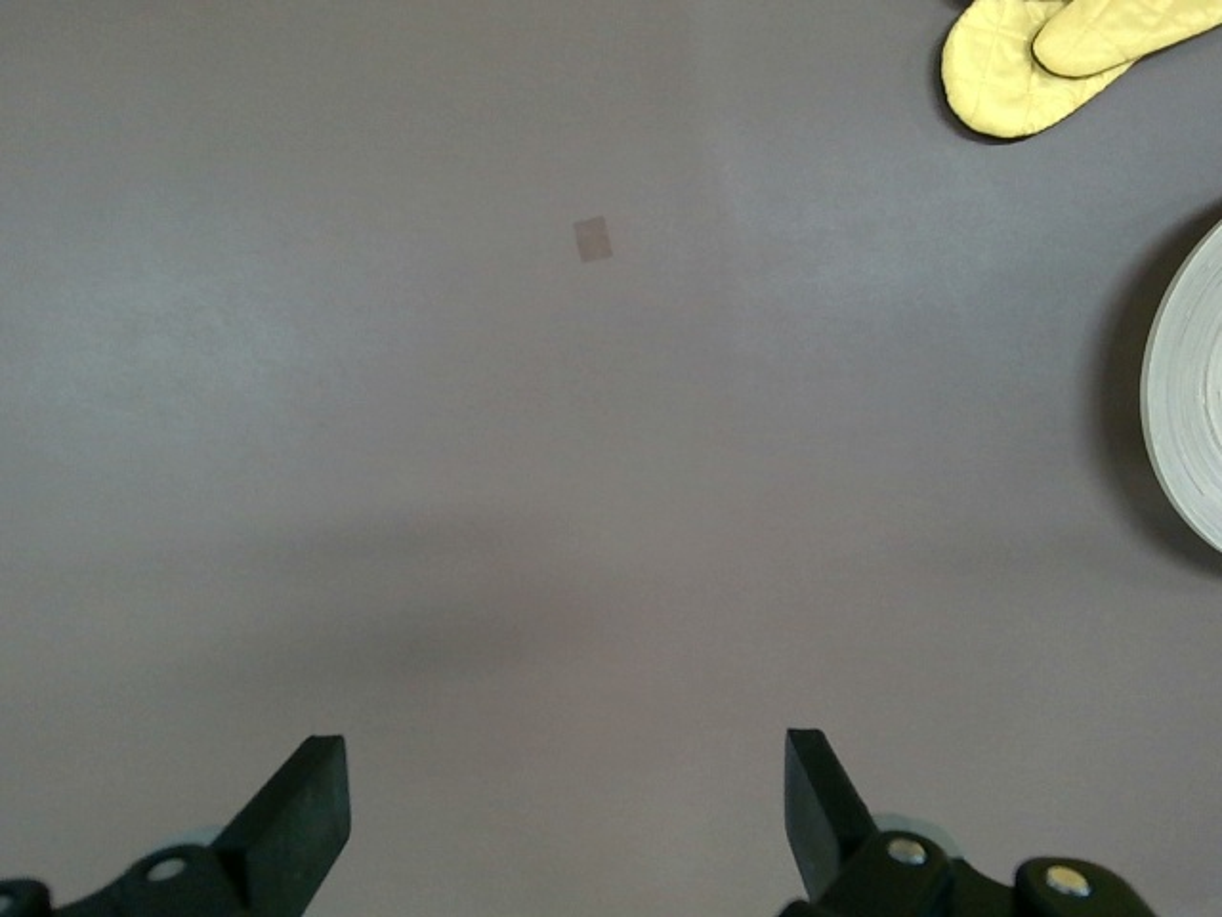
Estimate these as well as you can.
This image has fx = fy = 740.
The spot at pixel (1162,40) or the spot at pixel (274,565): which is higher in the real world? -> the spot at pixel (1162,40)
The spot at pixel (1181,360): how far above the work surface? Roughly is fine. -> 4cm
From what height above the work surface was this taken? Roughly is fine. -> 56cm
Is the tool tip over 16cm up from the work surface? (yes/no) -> yes
